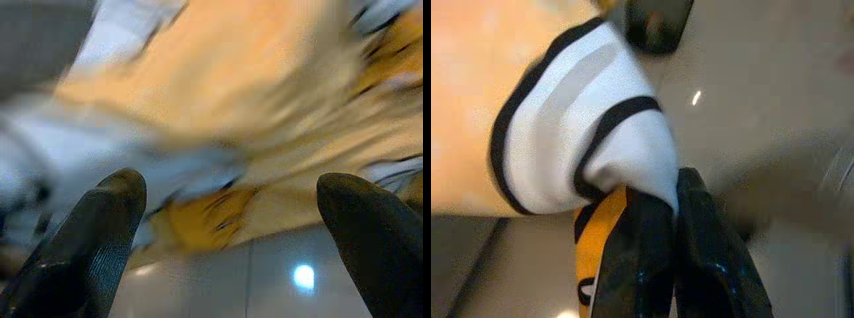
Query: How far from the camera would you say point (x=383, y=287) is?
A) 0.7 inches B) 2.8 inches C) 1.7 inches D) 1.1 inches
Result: B)
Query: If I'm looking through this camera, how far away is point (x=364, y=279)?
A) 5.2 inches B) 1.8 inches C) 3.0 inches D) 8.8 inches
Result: C)
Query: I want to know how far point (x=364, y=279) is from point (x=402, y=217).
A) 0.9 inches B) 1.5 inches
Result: A)
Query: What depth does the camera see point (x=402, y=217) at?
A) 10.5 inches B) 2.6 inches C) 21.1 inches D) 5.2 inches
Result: B)
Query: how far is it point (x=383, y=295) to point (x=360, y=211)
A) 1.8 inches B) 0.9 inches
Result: B)
